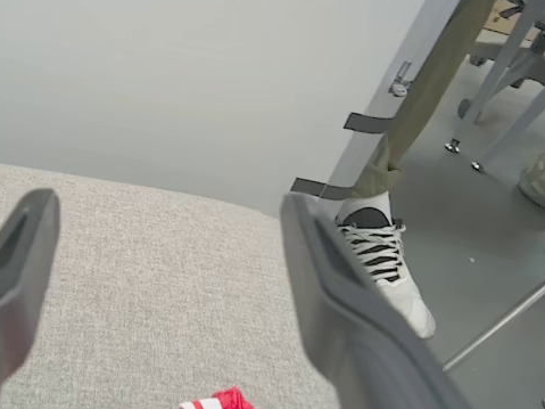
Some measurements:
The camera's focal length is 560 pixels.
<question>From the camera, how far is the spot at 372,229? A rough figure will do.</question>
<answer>Roughly 87 cm.</answer>
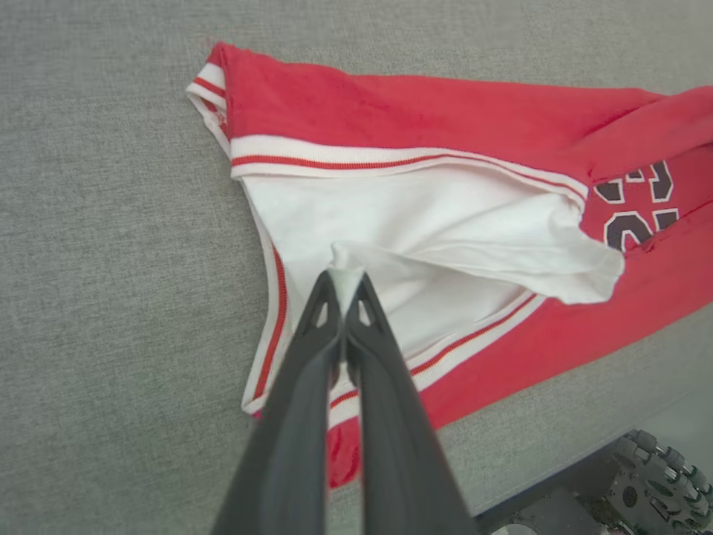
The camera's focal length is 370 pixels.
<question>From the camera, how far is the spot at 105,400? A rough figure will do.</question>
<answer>Roughly 14 cm.</answer>
